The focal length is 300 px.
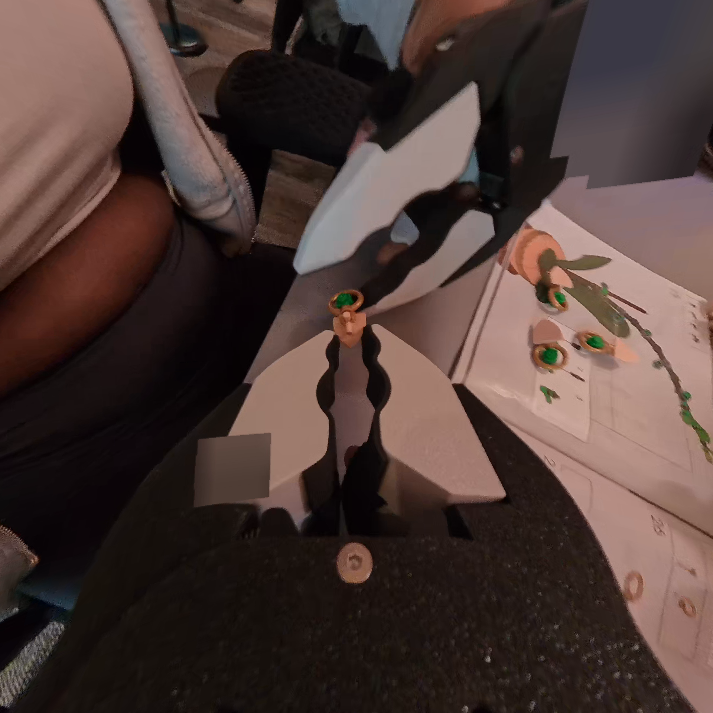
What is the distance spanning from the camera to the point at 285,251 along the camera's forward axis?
1.212 ft

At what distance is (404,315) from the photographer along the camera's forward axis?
186 mm

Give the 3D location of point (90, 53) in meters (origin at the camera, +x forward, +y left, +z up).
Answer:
(0.131, 0.117, 0.133)

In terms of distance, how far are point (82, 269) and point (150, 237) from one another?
4.7cm

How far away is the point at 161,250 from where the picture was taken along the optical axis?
212 mm

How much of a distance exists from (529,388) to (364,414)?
0.104 metres

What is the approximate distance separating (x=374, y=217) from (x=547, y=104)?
8.4 centimetres

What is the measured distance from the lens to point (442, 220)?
5.73 inches

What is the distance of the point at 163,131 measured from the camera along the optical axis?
0.613 ft

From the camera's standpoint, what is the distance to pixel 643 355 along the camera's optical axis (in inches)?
8.31

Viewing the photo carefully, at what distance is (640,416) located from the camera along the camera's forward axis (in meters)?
0.189

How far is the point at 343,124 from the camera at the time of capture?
11.67 inches

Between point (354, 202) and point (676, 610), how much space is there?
236 mm

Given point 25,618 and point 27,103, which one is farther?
point 25,618

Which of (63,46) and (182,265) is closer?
(63,46)

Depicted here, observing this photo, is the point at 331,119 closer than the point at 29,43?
No

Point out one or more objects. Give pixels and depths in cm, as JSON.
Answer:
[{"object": "green stud", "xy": [346, 300], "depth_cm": 14.7}, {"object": "open instruction booklet", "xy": [578, 386], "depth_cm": 18.9}]

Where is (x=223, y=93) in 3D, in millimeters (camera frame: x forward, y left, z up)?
(280, 125, 247)
